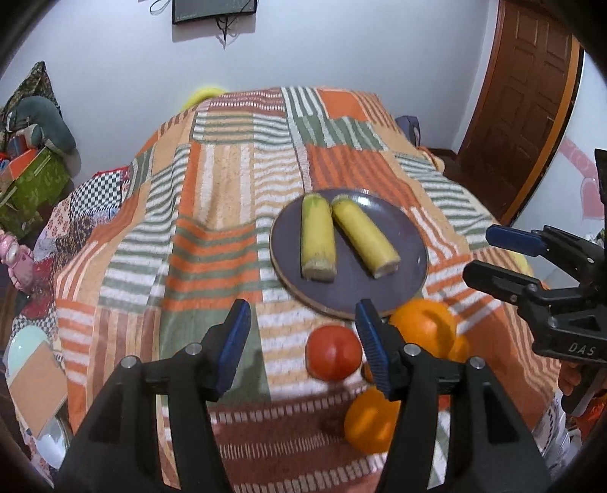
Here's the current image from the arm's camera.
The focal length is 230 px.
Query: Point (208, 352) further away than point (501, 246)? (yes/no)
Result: no
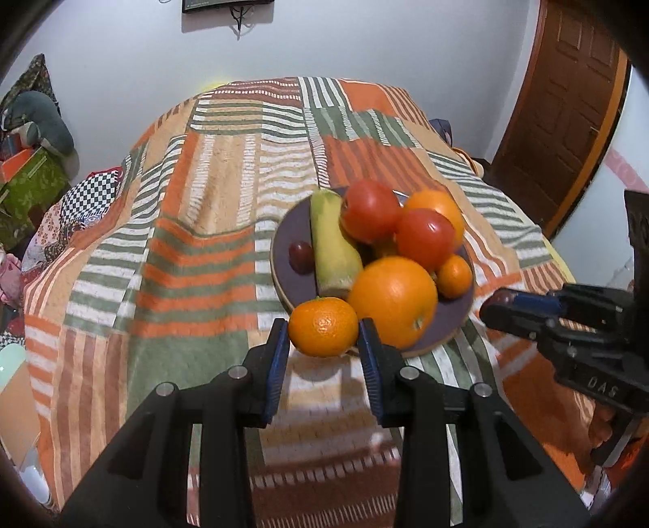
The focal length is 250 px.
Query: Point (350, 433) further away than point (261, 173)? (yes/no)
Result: no
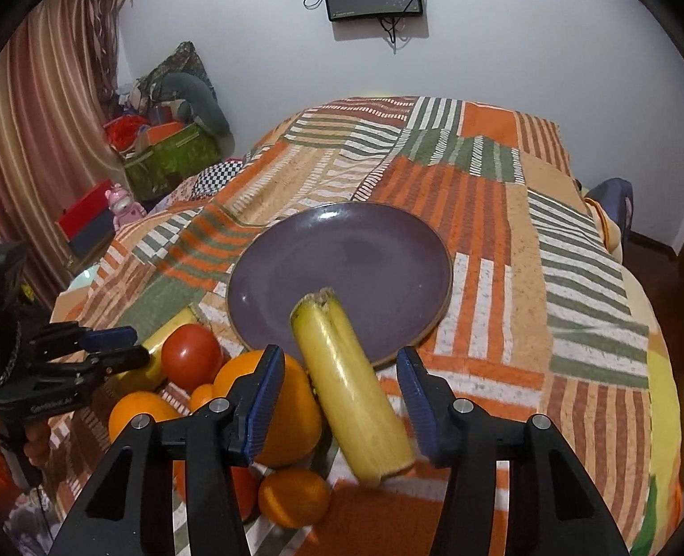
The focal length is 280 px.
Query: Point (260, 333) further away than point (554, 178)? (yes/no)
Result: no
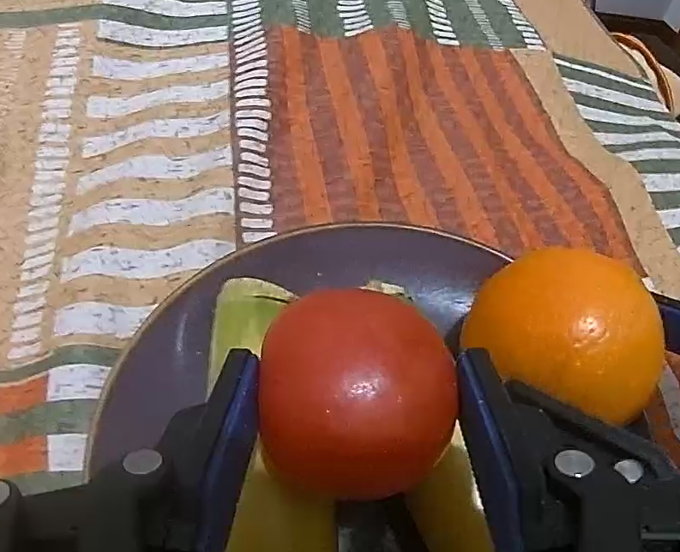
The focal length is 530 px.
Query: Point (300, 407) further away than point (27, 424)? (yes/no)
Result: no
